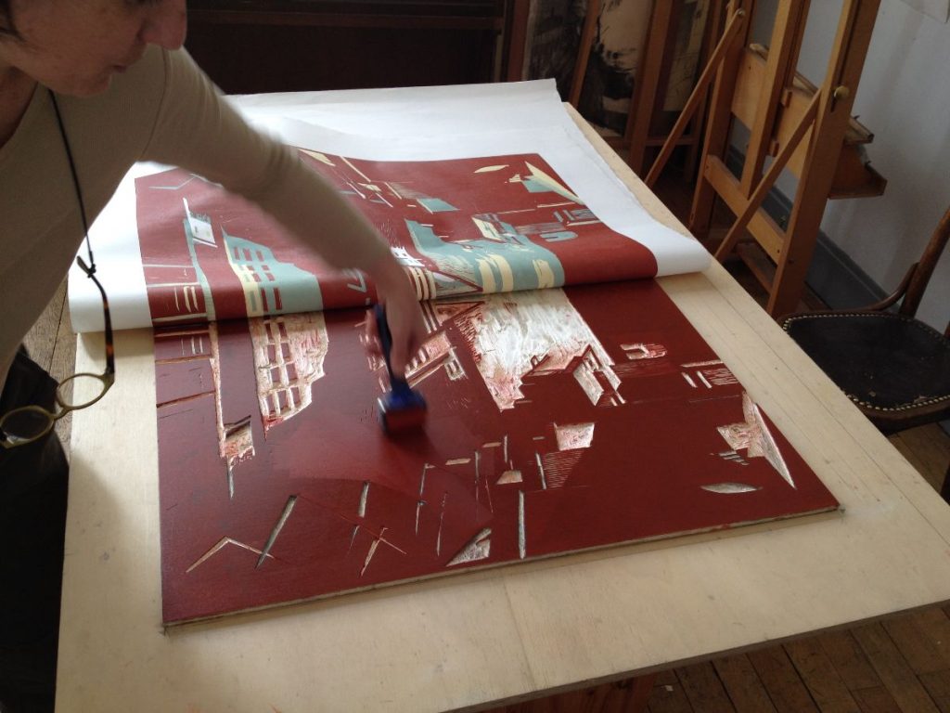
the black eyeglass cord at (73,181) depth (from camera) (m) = 1.32
